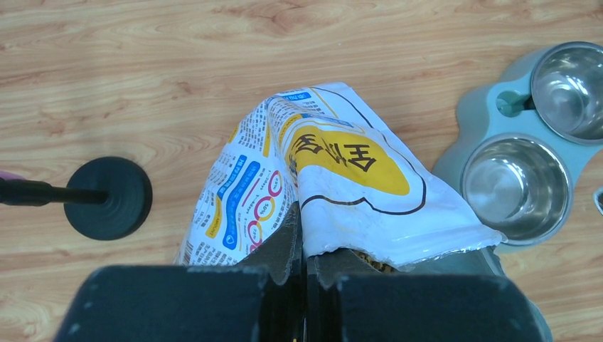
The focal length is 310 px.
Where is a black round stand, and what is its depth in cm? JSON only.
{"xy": [105, 196], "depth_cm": 38.4}
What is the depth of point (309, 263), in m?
0.080
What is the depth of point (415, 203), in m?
0.140
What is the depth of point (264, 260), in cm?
8.1
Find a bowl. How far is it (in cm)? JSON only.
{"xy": [515, 187], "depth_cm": 39.9}
